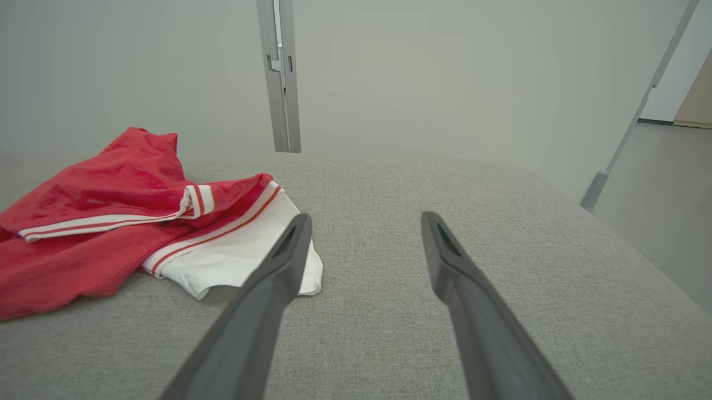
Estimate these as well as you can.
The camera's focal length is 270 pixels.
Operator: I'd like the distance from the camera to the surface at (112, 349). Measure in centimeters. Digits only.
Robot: 18.9
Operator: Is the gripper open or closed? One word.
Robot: Open
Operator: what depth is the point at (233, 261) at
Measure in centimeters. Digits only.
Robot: 22.8
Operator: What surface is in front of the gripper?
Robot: It is a flat, grey, fabric-like surface with a pale panel behind it.
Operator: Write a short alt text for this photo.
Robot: A robot gripper faces a crumpled red and white striped cloth lying to its left.
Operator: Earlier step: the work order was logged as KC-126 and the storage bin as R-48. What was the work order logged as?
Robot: KC-126
